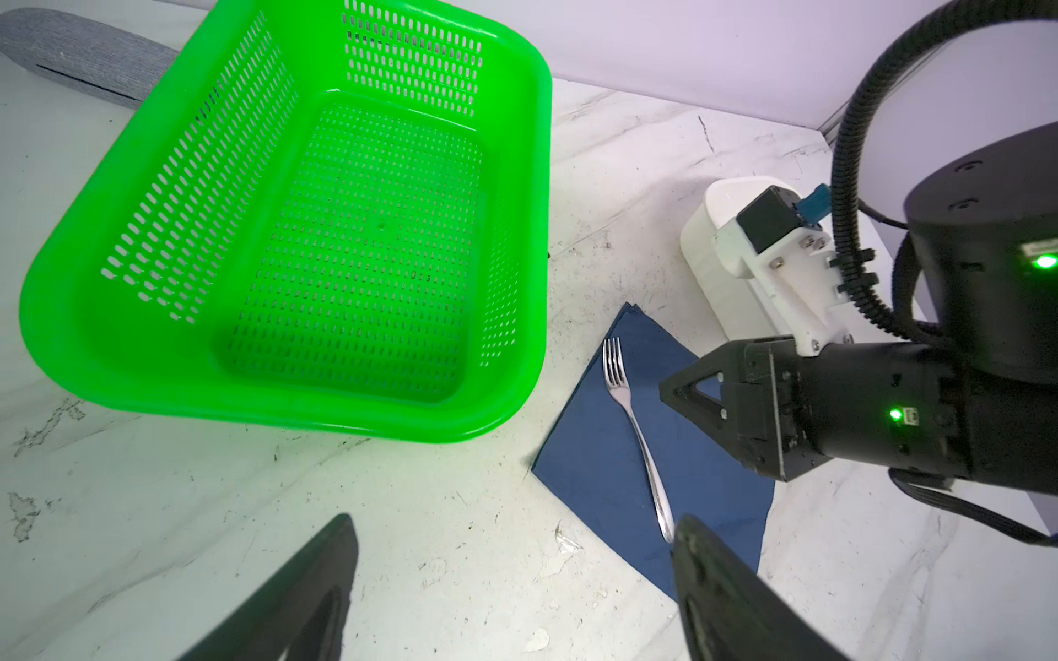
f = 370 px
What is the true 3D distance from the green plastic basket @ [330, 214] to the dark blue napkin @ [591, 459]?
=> 12.2 inches
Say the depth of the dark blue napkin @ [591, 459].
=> 12.4 inches
